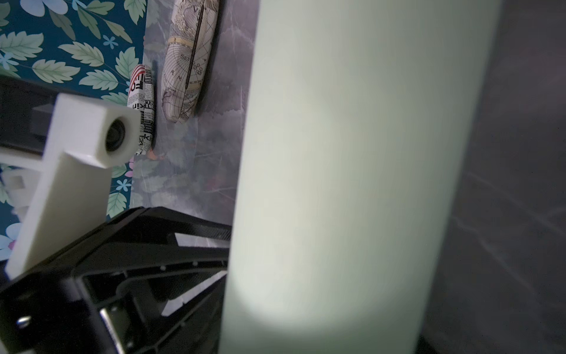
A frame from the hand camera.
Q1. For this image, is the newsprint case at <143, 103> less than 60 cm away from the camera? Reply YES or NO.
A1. YES

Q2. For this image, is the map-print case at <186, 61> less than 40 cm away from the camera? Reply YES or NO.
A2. YES

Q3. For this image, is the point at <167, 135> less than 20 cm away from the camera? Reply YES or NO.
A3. NO

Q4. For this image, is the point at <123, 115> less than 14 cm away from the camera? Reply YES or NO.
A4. YES

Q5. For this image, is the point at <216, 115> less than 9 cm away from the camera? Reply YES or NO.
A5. NO

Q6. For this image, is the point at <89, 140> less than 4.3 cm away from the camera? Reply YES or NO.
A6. NO

